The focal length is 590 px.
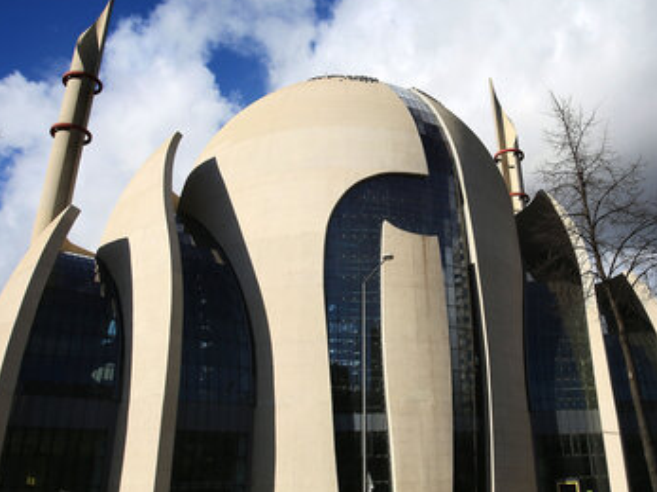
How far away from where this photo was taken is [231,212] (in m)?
30.0

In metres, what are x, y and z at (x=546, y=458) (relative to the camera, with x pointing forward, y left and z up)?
(28.09, -10.91, -10.66)

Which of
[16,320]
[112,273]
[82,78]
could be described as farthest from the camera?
[82,78]

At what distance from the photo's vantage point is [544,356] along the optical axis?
1177 inches

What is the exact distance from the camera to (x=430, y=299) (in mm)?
26664

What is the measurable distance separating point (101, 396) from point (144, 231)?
23.7 feet

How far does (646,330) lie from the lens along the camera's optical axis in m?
32.3

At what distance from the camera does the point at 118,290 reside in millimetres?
27815

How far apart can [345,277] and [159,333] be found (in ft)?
27.0

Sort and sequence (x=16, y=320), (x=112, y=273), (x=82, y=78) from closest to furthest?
1. (x=16, y=320)
2. (x=112, y=273)
3. (x=82, y=78)

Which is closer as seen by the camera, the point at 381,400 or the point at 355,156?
the point at 381,400

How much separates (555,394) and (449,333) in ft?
25.3

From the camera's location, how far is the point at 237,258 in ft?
95.1

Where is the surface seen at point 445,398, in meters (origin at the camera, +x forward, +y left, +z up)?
(25.12, -5.17, -6.66)

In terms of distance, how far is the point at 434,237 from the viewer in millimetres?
28052

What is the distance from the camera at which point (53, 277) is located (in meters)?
27.0

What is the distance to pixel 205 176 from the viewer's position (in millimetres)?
32131

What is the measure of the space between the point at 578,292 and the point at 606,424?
7041 mm

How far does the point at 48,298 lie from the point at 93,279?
7.94 feet

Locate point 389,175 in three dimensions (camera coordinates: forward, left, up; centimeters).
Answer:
(2964, -314, 362)

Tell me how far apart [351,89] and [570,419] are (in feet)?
70.9

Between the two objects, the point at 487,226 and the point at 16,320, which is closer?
the point at 16,320

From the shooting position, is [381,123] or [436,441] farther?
[381,123]
